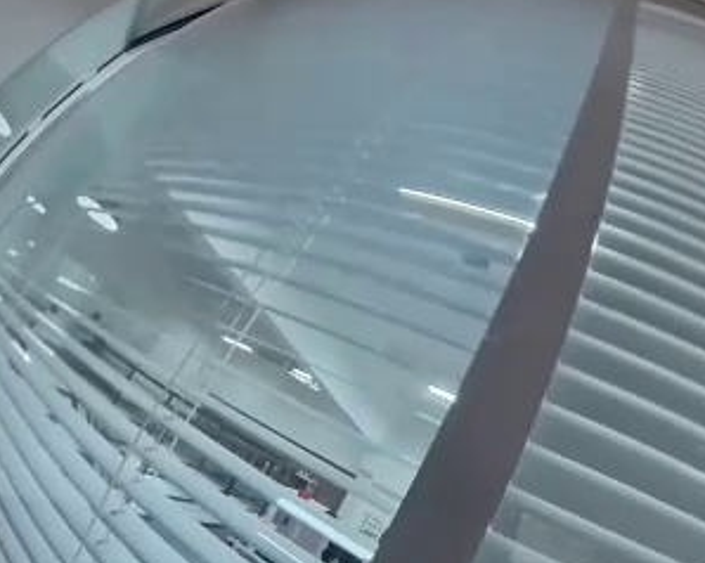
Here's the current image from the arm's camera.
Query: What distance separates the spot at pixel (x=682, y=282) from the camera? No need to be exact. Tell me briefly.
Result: Approximately 6 inches.
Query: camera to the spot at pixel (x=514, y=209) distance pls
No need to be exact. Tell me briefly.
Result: Depth: 8 inches.
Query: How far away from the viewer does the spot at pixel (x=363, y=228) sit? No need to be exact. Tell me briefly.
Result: Roughly 9 inches.
